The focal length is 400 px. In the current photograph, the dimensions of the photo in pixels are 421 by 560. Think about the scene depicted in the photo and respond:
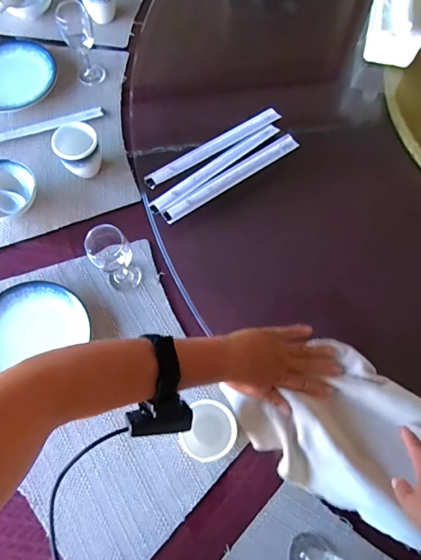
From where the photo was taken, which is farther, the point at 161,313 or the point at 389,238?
the point at 389,238

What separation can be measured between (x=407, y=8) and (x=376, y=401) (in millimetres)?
678

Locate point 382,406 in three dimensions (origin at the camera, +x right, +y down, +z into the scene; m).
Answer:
(0.234, 0.173, 0.540)

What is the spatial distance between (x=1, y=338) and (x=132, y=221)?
28.1cm

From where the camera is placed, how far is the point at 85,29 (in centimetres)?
71.4

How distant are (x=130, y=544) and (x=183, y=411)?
9.29 inches

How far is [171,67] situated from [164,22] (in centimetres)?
8.7

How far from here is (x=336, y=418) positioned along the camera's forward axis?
0.536 m

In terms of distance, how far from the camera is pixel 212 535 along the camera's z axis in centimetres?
53.8

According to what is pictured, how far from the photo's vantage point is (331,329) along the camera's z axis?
898mm

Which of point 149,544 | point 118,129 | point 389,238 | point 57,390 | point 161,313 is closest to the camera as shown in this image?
point 57,390

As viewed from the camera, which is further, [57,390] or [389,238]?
[389,238]

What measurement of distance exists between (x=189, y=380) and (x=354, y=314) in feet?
1.834

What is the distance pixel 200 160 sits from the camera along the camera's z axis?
67.9 cm

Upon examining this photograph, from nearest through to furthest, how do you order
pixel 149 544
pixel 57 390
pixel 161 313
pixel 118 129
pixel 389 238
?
pixel 57 390 < pixel 149 544 < pixel 161 313 < pixel 118 129 < pixel 389 238

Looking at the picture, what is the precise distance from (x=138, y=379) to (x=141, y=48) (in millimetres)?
694

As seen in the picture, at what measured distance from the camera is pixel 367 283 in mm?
864

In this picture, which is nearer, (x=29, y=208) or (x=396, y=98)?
(x=29, y=208)

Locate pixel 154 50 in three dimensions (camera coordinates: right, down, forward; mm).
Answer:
(-114, -467, 802)

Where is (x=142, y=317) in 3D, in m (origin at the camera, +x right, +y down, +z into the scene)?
(-0.108, 0.060, 0.627)

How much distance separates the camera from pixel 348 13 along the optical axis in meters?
0.891

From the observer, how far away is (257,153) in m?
0.682

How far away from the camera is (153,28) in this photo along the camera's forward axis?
2.653 ft
